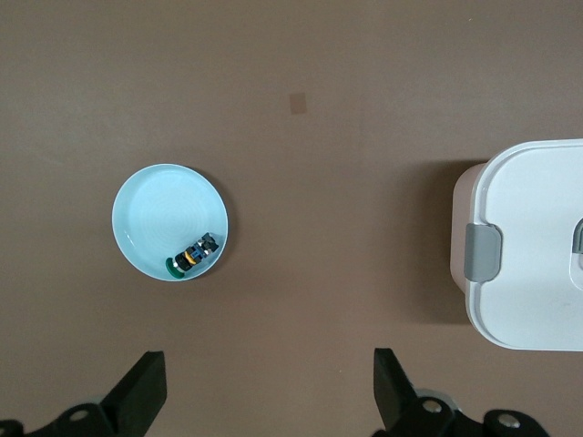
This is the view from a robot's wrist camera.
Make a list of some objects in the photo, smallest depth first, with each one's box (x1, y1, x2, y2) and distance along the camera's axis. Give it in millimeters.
white storage box: [451, 139, 583, 351]; 379 mm
small toy figure: [166, 233, 219, 279]; 533 mm
light blue plate: [112, 164, 228, 281]; 554 mm

